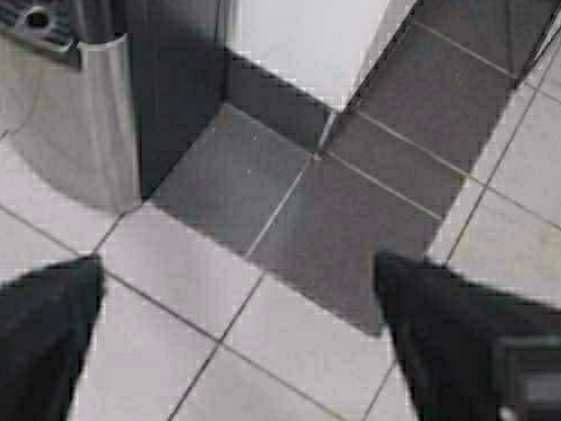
Prompt: Taking depth into account, what's the distance between the surface at (328, 346) and the surface at (559, 27)?
Response: 2.8 feet

Prompt: What's nearer the camera in this picture, the surface at (311, 128) or the surface at (107, 76)?
Response: the surface at (107, 76)

Prompt: How far is the surface at (311, 128) located from the surface at (236, 185)?
Response: 0.6 feet

